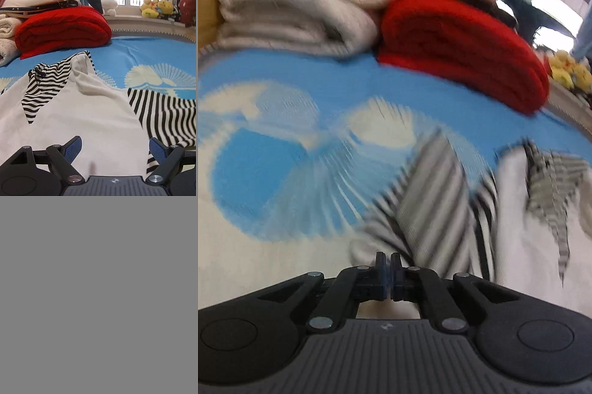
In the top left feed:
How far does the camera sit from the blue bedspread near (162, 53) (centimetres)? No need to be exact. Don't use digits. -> Sixty-four centimetres
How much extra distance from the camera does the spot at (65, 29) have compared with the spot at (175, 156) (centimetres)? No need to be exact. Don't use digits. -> Sixty-one centimetres
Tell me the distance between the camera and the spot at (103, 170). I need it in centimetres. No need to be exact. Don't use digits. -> Nineteen centimetres
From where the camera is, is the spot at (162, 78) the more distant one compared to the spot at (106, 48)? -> Nope
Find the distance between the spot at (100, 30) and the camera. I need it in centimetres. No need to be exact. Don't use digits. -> Seventy centimetres
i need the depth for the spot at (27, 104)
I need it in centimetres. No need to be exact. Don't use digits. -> Thirty-four centimetres
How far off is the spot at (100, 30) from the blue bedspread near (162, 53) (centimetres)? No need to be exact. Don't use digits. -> Thirty-six centimetres
